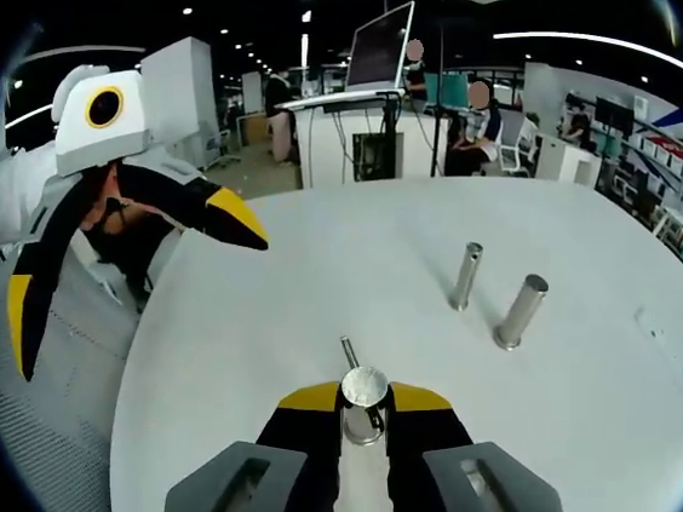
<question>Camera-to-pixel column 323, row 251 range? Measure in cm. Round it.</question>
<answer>Pixel column 323, row 251 sits about 29cm away.</answer>
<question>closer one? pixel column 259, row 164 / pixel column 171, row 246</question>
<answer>Looks like pixel column 171, row 246.</answer>
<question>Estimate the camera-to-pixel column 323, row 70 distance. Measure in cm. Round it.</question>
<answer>Roughly 386cm.</answer>
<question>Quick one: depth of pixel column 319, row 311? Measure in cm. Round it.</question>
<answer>22cm from the camera.</answer>
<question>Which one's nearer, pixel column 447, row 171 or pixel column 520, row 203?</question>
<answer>That would be pixel column 520, row 203.</answer>
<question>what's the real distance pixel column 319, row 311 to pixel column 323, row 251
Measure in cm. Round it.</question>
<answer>Roughly 9cm in a straight line.</answer>
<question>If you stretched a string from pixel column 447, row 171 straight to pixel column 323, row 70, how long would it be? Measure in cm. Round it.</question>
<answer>Approximately 353cm.</answer>
